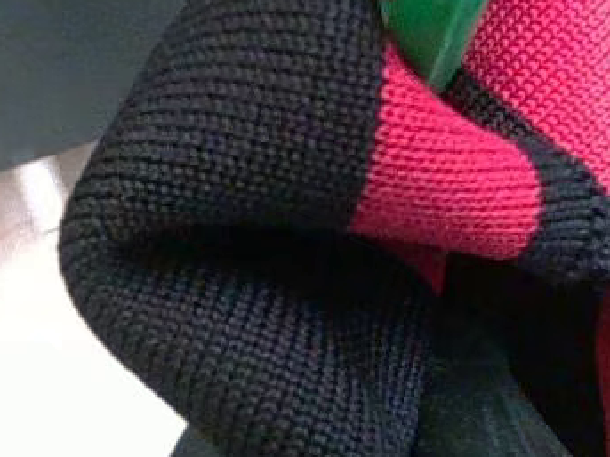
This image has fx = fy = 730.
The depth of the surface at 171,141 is 55 millimetres.
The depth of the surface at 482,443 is 61 millimetres.
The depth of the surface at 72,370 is 797 millimetres.
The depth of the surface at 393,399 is 62 millimetres.
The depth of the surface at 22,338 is 828 millimetres.
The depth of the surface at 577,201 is 61 millimetres.
